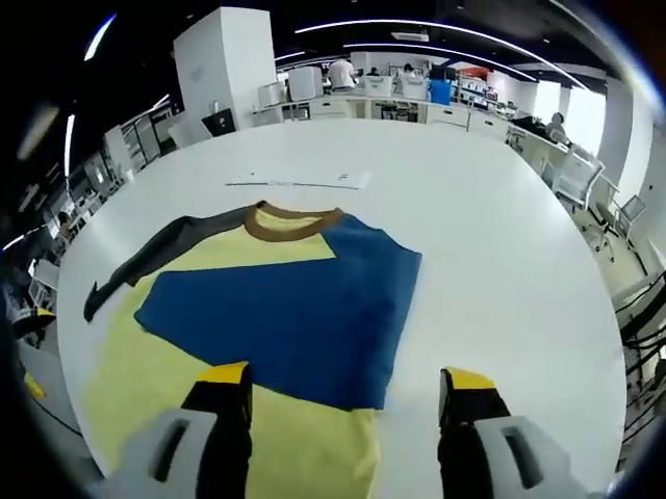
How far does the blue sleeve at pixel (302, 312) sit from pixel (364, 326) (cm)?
Around 5.4 centimetres, point to point.
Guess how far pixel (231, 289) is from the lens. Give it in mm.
It's 202 millimetres away.
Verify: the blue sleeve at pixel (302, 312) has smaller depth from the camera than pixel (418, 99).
Yep
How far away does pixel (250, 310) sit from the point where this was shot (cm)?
Approximately 18.5 centimetres.
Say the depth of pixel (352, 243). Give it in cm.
Its depth is about 23.2 centimetres.
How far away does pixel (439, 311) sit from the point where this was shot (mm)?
175 millimetres or so.
